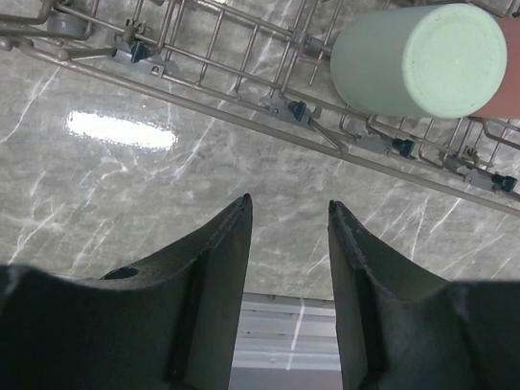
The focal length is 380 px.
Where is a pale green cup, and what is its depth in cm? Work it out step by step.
Pixel: (431, 61)
Edge pixels: (418, 7), (418, 117)
Size in the image = 117 - 7 = 110 px
Actual size: about 6.1 cm
Distance from the camera = focal length * actual size / size in the image = 380 * 6.1 / 110 = 21.1 cm
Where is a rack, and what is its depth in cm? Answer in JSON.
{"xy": [461, 157], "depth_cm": 37.9}
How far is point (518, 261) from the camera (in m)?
0.495
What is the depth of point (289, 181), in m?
0.386
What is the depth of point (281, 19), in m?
0.338
